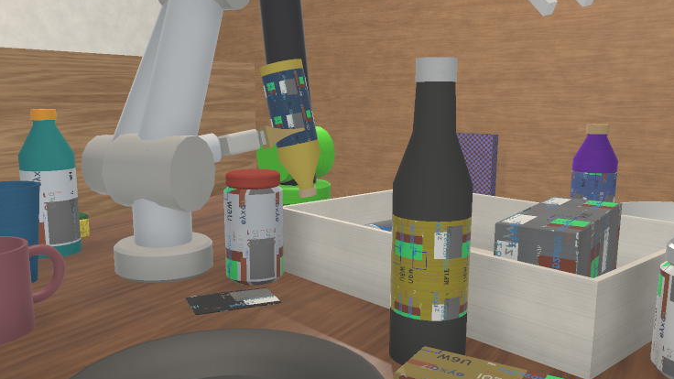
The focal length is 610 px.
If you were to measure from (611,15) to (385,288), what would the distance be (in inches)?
94.37

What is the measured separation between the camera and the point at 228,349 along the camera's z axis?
45.7cm

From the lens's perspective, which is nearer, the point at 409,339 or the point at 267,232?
the point at 409,339

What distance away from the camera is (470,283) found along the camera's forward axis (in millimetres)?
513

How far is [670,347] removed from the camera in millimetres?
437

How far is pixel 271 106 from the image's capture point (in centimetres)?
97.5

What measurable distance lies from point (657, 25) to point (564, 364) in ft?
7.970

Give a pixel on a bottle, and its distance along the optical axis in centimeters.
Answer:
(55, 180), 75.0 centimeters

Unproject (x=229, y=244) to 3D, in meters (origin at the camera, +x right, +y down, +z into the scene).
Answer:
(-0.117, 0.060, 0.655)

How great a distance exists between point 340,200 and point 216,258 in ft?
0.570

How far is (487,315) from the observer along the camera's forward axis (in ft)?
1.650

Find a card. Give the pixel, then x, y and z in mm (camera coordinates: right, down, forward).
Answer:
(232,300), at (-106, 112, 604)

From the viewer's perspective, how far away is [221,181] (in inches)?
49.25

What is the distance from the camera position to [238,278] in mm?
652

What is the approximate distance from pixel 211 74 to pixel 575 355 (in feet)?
3.063

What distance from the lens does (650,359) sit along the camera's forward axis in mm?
466

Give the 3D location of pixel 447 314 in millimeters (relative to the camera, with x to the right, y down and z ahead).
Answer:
(82, 93, 449)
